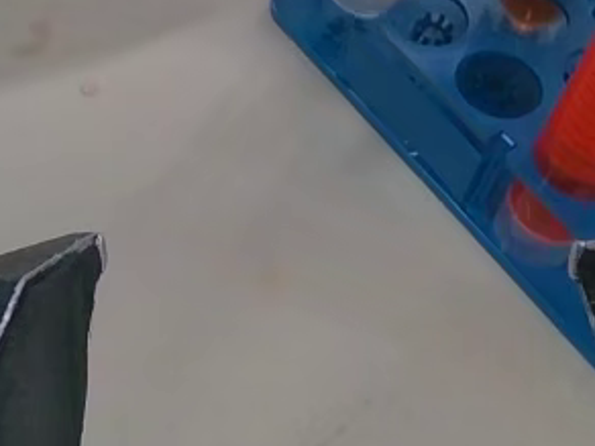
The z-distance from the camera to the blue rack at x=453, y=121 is 258 mm.
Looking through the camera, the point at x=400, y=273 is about 269 mm away.
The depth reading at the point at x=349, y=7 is 259 mm.
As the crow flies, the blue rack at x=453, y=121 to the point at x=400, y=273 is 53 mm.
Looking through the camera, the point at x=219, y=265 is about 260 mm away.
